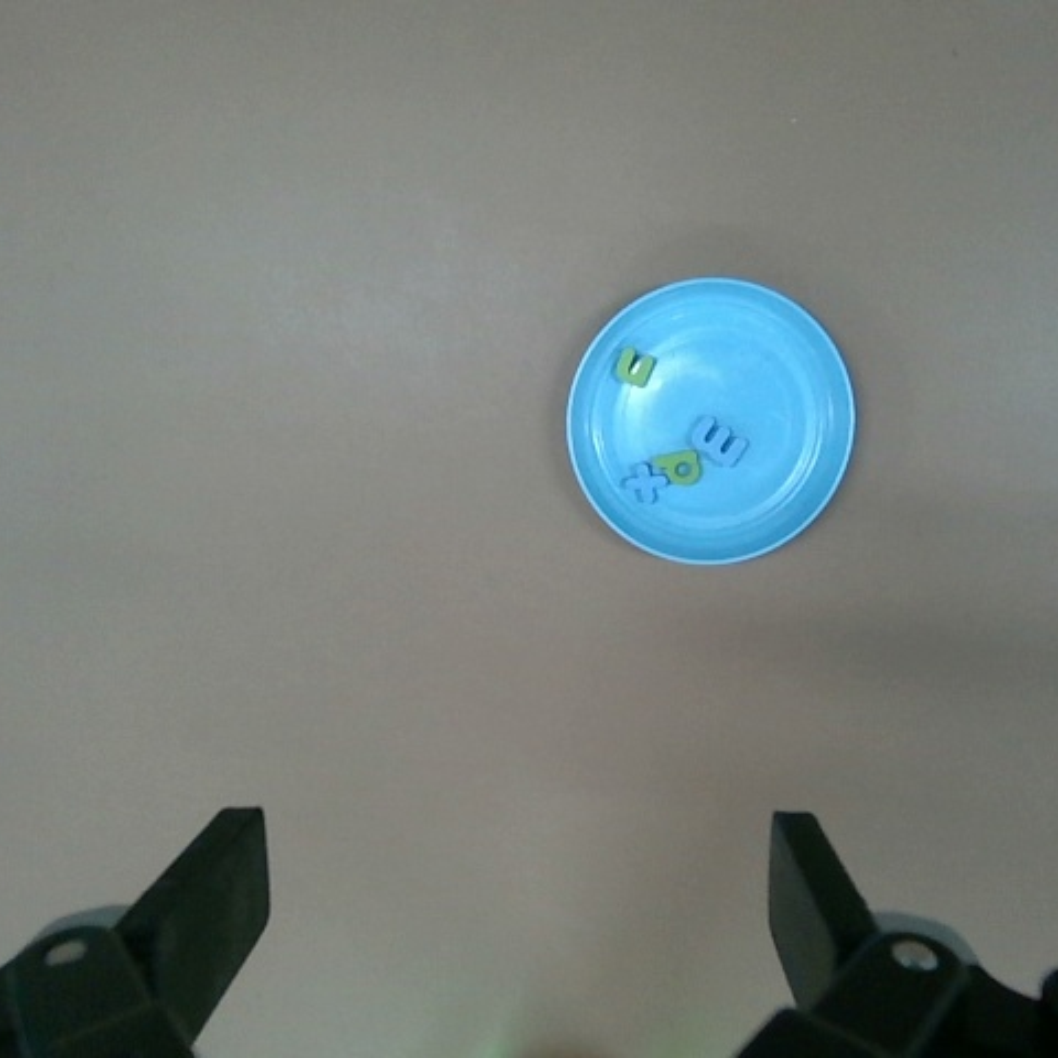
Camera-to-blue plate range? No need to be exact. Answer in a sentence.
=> The blue plate is at a depth of 61 cm.
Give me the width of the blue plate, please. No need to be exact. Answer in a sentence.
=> The blue plate has a width of 20 cm.
